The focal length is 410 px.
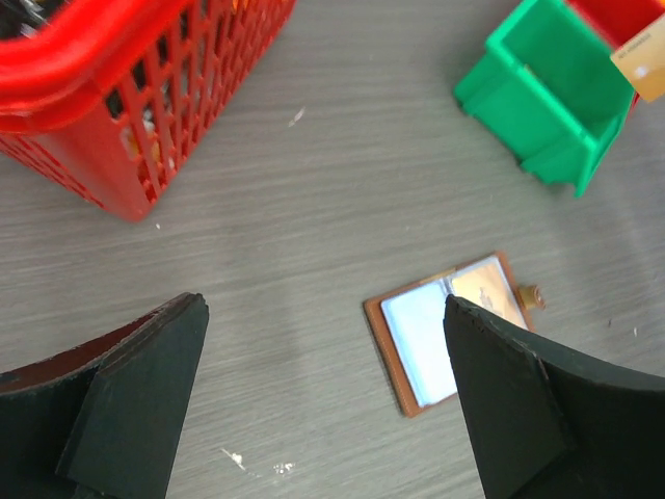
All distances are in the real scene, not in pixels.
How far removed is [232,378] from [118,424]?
0.24m

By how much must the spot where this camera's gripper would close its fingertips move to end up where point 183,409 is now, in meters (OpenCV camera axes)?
(-0.043, 0.030, -0.025)

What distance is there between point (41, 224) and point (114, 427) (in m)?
0.28

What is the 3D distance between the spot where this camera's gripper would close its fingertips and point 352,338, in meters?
0.20

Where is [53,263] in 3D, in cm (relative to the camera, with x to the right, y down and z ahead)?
(-20.5, 0.9, 29.5)

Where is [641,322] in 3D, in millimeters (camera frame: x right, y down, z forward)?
(335, 77, 439)

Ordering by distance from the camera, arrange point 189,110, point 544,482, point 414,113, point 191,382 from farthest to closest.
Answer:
point 414,113 > point 189,110 > point 191,382 > point 544,482

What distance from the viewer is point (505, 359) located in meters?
0.10

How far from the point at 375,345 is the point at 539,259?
204mm

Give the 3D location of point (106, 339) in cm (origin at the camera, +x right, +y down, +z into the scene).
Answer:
(-5.4, 2.1, 9.6)

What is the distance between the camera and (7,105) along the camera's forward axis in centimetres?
9.5

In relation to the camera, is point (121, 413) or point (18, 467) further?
point (121, 413)

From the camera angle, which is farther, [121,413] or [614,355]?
[614,355]

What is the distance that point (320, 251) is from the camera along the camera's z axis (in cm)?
35.5

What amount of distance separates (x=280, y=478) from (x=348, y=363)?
10.0 cm

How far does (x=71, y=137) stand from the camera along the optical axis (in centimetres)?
15.0

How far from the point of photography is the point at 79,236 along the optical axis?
0.997 feet

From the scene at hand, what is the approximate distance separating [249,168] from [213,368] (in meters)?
0.17

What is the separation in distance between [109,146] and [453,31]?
1.383ft

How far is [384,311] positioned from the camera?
0.35 meters

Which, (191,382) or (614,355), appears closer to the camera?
(191,382)

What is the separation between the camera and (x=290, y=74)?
0.39 meters

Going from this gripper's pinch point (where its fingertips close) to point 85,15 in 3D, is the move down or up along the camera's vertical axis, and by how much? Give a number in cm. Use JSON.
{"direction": "up", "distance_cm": 7.7}

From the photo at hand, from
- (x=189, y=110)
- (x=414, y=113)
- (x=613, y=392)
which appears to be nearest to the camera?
(x=613, y=392)

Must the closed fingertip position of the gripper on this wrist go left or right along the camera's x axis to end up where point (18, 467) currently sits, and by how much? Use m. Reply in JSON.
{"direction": "left", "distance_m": 0.044}

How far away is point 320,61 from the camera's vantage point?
0.40 m

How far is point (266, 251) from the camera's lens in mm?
342
